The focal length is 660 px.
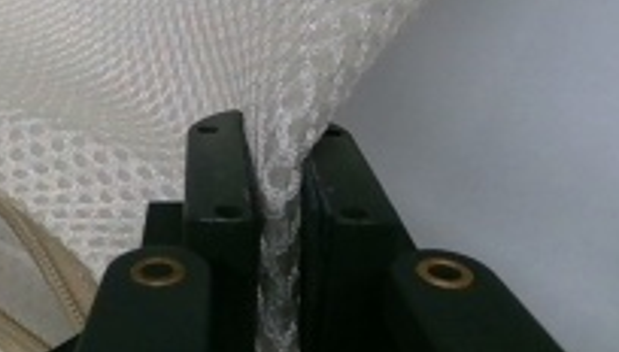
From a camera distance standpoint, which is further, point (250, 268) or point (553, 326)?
point (553, 326)

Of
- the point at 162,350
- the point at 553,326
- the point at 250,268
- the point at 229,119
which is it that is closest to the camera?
the point at 162,350

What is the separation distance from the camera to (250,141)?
0.329ft

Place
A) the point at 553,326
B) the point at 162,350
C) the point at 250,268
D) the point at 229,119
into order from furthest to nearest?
the point at 553,326
the point at 229,119
the point at 250,268
the point at 162,350

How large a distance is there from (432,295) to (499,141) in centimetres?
9.4

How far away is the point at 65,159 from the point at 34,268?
22mm

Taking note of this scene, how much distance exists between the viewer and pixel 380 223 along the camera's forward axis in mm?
77

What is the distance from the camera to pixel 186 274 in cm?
6.9

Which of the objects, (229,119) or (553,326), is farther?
(553,326)

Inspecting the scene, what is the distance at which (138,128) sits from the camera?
0.137 meters

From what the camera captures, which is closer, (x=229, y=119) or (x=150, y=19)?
(x=229, y=119)

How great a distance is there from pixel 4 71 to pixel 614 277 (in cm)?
14.6

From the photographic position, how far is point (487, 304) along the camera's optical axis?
68 mm

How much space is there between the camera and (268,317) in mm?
91

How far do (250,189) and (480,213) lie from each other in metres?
0.076

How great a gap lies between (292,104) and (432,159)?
0.061 meters

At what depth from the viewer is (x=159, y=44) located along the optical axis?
6.40 inches

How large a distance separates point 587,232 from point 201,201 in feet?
0.315

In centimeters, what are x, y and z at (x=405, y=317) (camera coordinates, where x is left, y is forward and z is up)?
(-0.9, 6.7, -1.4)

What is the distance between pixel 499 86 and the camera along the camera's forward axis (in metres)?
0.162

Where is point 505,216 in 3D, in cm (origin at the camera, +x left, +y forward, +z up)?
(-4.0, 14.8, -0.8)

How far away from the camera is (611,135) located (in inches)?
6.15

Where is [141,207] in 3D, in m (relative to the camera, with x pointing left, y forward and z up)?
(0.029, 0.111, -0.006)
